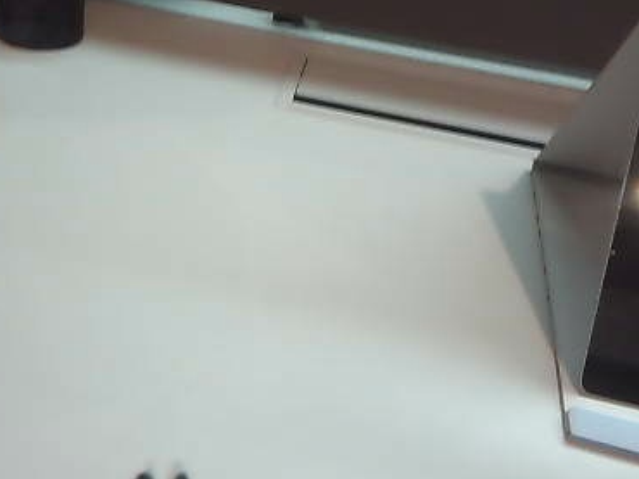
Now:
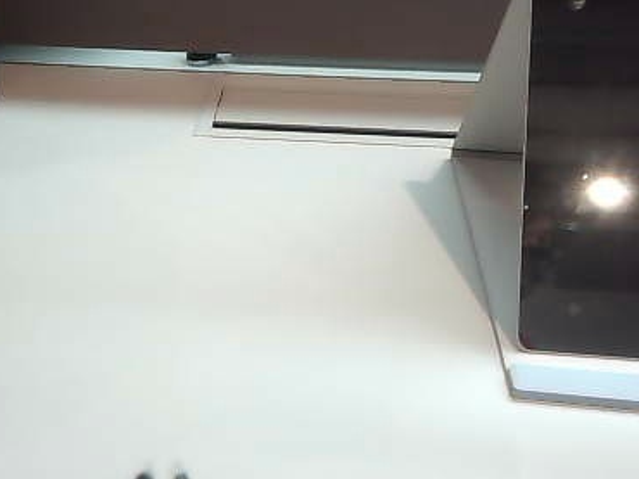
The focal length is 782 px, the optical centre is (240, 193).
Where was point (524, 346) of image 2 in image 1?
[585, 389]
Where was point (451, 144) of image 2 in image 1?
[534, 155]
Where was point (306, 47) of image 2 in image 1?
[398, 27]
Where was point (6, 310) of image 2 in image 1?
[79, 267]
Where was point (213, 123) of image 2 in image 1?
[294, 96]
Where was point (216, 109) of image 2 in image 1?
[299, 81]
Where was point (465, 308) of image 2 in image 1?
[529, 338]
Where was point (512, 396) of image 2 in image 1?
[566, 440]
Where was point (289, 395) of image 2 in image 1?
[346, 402]
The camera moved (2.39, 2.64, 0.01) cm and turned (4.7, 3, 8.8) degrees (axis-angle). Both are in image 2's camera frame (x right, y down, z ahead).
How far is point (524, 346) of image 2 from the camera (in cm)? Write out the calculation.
Same point in image 1: (585, 389)
Lens distortion: small
Without the rotation = (585, 389) rotated by (-4.7, -3, -8.8) degrees = (574, 401)
Disparity in y = 401 − 346 = 55 px
Pixels from centre = 401 − 193 = 208 px
Depth = (focal length × move down − pixels from centre × move ahead) / disparity = (782 × 2.64 − 208 × 0.01) / 55 = (2064.48 − 2.08) / 55 = 2062.4 / 55 = 37.5 cm
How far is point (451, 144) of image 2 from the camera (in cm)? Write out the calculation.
Same point in image 1: (534, 155)
Lens distortion: small
Without the rotation = (534, 155) rotated by (-4.7, -3, -8.8) degrees = (483, 179)
Disparity in y = 179 − 144 = 35 px
Pixels from centre = 179 − 193 = -14 px
Depth = (focal length × move down − pixels from centre × move ahead) / disparity = (782 × 2.64 − (-14) × 0.01) / 35 = (2064.48 − (-0.14)) / 35 = 2064.62 / 35 = 59.0 cm
